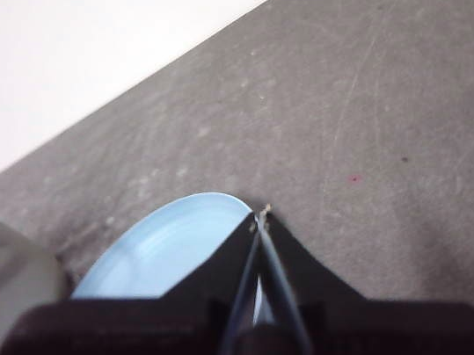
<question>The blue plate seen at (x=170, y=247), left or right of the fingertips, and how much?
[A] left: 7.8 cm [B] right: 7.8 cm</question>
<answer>A</answer>
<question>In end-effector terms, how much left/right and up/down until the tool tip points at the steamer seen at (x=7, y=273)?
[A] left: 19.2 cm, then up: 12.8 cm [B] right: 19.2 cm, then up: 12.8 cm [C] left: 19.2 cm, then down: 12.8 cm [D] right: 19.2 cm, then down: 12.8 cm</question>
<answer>C</answer>
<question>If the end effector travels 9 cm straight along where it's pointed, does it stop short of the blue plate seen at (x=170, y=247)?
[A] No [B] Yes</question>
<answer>B</answer>
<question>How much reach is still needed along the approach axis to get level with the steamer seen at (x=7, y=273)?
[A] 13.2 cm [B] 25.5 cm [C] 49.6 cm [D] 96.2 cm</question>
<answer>A</answer>
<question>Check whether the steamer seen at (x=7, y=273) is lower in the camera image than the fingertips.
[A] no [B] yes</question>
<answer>B</answer>
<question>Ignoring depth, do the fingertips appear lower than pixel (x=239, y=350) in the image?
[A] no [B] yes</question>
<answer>A</answer>
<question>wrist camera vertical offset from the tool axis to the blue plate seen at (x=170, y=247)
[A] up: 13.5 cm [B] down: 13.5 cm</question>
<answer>B</answer>
